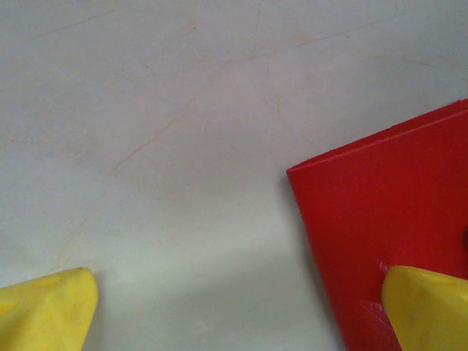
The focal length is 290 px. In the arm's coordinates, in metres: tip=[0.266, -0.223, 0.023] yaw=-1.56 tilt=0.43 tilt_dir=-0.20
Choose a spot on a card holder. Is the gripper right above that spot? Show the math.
Card holder: at (387, 219)
Going straight down, the gripper lands at: (236, 272)
Offset right in the image ≈ 0.050 m
Offset up in the image ≈ 0.018 m
Image right, in the arm's axes = (cos(yaw), sin(yaw)) = (cos(-1.56), sin(-1.56)) = (0.011, -1.000)
Image up, in the arm's axes = (-sin(yaw), cos(yaw)) = (1.000, 0.011)
Move = offset right × image right + offset up × image up = 0.050 × (0.011, -1.000) + 0.018 × (1.000, 0.011) = (0.019, -0.050) m
Target = tip + move = (0.266, -0.223) + (0.019, -0.050) = (0.285, -0.273) m
Distance to move = √(0.019² + (-0.050)²) = 0.053 m
Lined up (within 0.02 m)? 0.053 ≥ 0.02, so no
